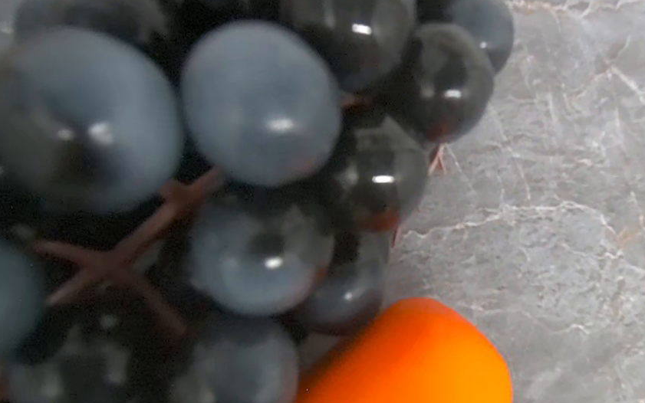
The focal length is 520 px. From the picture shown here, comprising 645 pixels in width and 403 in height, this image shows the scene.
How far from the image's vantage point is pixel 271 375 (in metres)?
0.076

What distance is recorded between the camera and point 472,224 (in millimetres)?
128

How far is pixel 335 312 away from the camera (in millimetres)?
89

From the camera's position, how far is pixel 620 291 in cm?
12.7

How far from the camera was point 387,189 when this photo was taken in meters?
0.077

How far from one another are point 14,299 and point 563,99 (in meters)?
0.129

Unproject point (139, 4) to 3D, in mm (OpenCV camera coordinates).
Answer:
(-24, -26, 87)

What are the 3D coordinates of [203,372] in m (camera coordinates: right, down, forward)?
(-0.015, 0.022, 0.075)

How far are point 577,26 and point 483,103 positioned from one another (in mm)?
84

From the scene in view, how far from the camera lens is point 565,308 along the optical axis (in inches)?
4.91

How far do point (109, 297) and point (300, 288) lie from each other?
0.027 metres

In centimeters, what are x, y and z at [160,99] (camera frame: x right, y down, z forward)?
(-1.7, -1.0, 6.6)

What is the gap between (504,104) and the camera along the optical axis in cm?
13.7

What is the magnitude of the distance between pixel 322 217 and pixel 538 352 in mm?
79

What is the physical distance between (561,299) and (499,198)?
0.031 meters

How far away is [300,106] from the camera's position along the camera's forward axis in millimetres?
66

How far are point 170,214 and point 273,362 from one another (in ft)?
0.091

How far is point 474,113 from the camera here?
84 mm
